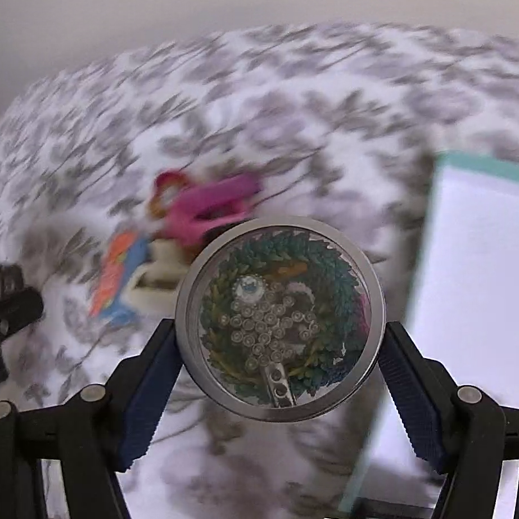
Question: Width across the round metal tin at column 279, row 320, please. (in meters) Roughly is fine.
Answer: 0.07 meters

